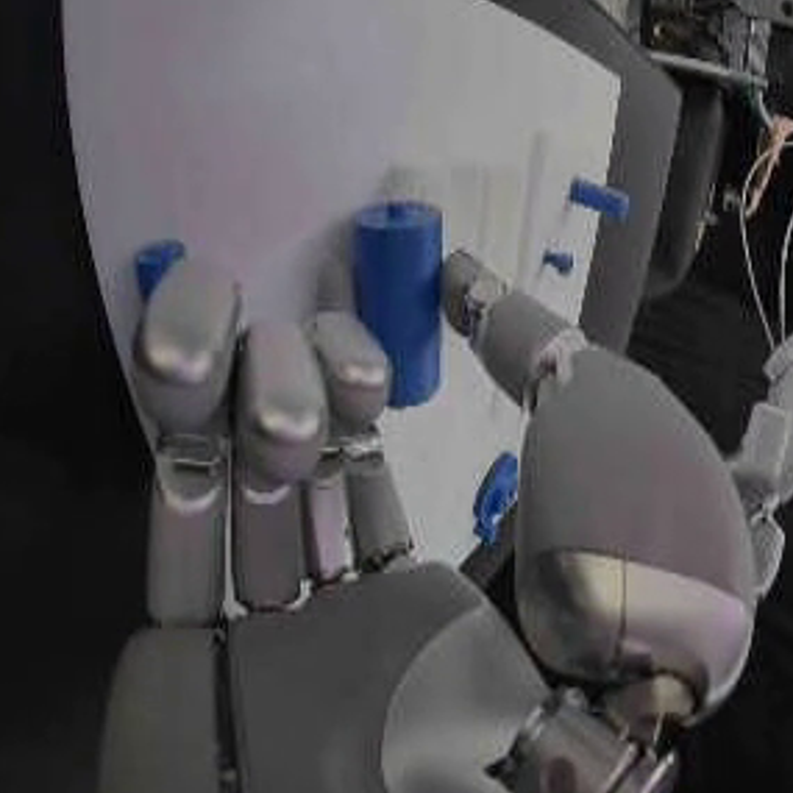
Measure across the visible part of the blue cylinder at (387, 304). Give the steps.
True size ≈ 3.1 cm
Edges: (357, 304), (438, 304)
Size in the image = 438 - 357 = 81 px
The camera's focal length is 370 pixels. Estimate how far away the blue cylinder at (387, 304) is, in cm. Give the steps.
Depth = focal length × true size / size in the image = 370 × 3.1 / 81 = 14.2 cm
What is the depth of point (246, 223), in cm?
10.8
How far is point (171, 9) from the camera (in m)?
0.070
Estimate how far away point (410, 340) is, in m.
0.146
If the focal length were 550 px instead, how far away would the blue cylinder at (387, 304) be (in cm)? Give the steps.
Depth = focal length × true size / size in the image = 550 × 3.1 / 81 = 21.0 cm
